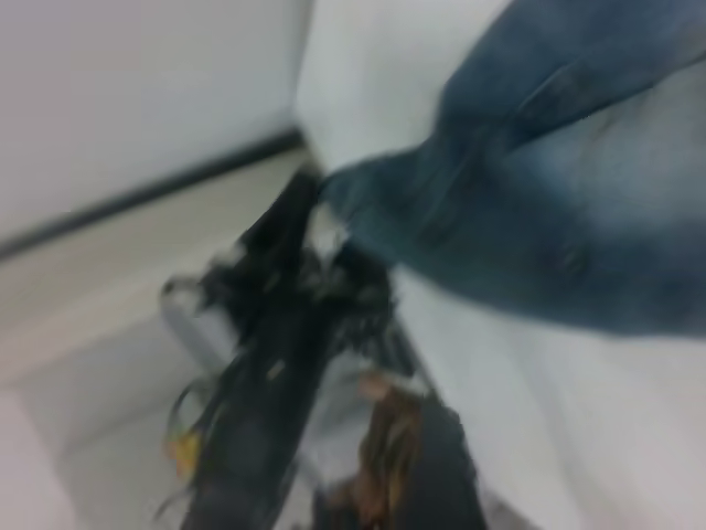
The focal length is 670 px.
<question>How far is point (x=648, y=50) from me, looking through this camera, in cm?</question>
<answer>23.4</answer>
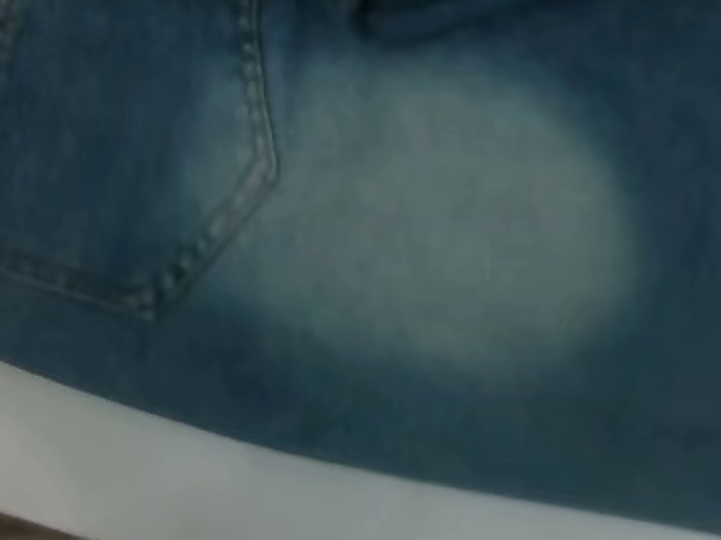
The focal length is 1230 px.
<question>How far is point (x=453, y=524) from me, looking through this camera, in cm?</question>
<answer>35.8</answer>
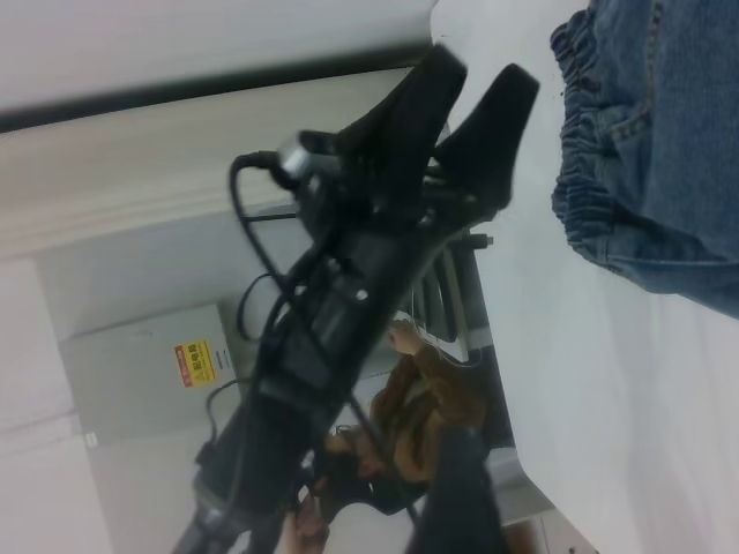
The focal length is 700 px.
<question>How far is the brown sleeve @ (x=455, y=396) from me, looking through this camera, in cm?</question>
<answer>215.0</answer>
